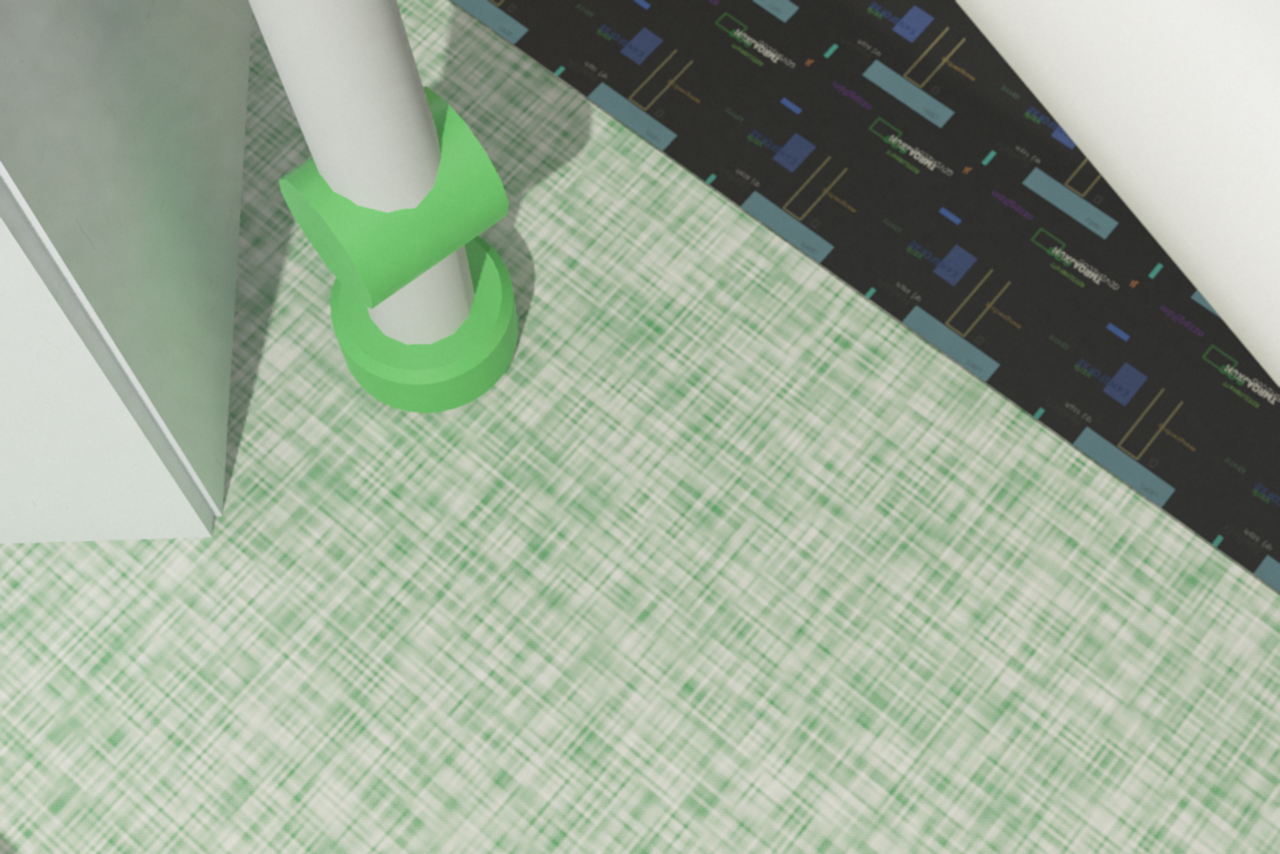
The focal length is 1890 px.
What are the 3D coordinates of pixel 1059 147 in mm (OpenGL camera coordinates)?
(327, 218, -1471)

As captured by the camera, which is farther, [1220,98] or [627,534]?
[627,534]

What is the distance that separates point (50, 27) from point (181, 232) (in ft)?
0.49

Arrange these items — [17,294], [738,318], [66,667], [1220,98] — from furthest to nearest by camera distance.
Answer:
[738,318]
[66,667]
[17,294]
[1220,98]

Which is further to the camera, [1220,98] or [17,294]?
[17,294]

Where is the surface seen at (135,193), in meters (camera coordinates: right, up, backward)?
(-0.161, 0.075, -0.603)

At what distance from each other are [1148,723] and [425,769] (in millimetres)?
261

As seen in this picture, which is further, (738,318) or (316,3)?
(738,318)

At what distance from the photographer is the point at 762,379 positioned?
733 millimetres

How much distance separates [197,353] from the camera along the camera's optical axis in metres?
0.68

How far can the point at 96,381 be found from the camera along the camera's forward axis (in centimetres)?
57.8

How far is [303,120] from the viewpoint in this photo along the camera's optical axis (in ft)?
1.91

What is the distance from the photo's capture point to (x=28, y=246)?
1.656ft

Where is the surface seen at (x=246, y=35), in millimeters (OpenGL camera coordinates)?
(-164, 164, -787)

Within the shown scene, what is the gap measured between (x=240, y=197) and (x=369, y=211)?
0.563 feet

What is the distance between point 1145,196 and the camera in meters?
0.21

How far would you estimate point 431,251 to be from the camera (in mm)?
629

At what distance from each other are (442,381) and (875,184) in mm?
820

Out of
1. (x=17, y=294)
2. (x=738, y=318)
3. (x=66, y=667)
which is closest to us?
(x=17, y=294)

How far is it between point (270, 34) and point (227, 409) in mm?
218

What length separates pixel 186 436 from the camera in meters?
0.66

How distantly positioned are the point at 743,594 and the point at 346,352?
17.3 centimetres

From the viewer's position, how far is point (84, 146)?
548 millimetres
